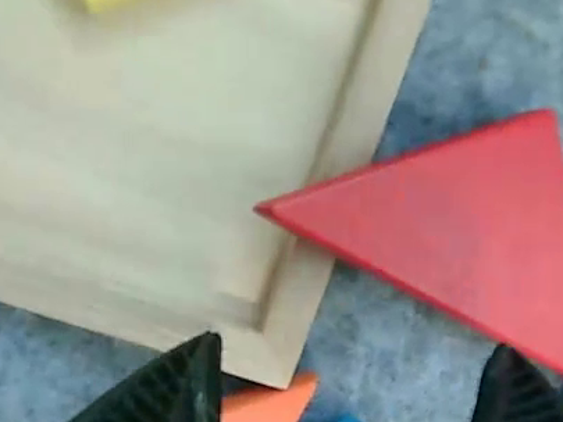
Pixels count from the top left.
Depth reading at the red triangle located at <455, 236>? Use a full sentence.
The depth at the red triangle located at <455, 236> is 127 millimetres.
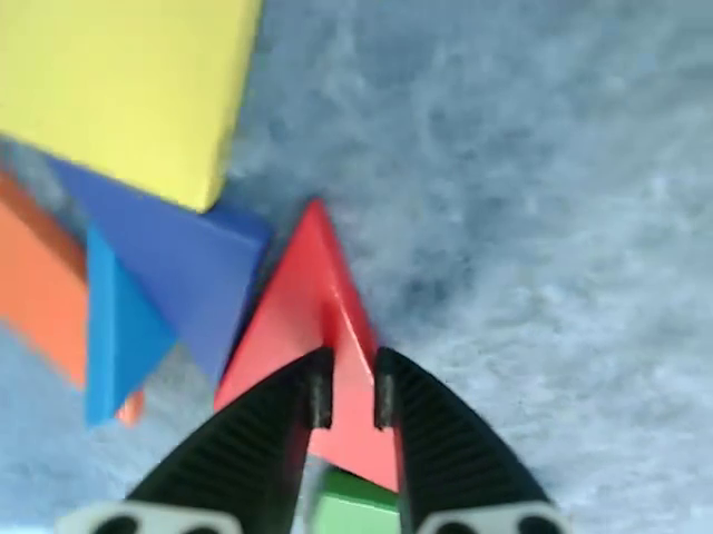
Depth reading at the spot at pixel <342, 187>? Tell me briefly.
The depth at the spot at pixel <342, 187> is 93 millimetres.
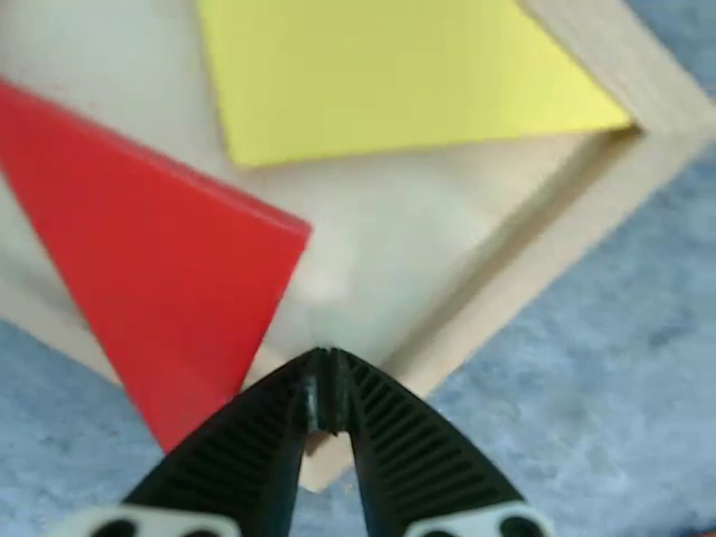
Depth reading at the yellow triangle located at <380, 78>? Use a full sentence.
The depth at the yellow triangle located at <380, 78> is 92 millimetres.
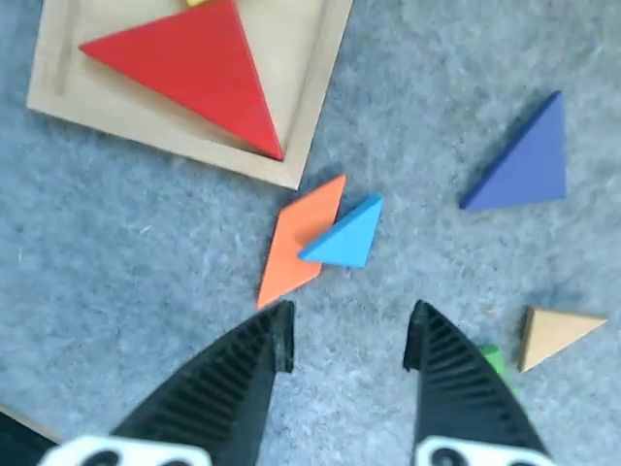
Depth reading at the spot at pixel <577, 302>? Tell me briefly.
The depth at the spot at pixel <577, 302> is 220 millimetres.
